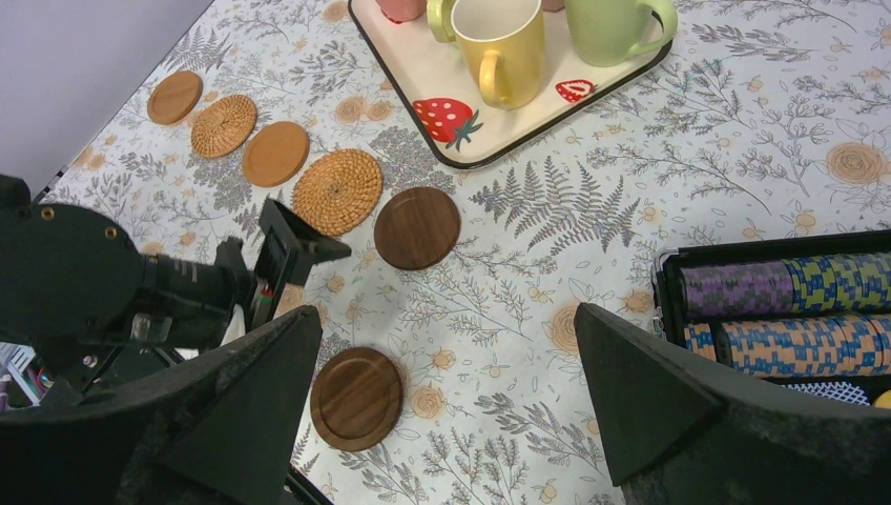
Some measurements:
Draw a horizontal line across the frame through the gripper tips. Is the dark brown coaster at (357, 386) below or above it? below
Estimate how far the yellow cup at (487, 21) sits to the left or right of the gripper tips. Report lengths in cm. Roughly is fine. right by 3 centimeters
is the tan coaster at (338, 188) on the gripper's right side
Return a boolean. false
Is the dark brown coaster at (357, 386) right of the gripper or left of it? left
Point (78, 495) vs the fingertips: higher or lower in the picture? lower
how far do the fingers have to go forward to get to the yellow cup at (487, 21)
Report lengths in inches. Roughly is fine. 14 inches
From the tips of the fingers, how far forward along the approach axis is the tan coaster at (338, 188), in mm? 297 millimeters
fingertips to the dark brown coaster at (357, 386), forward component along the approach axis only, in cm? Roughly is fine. 9 centimeters
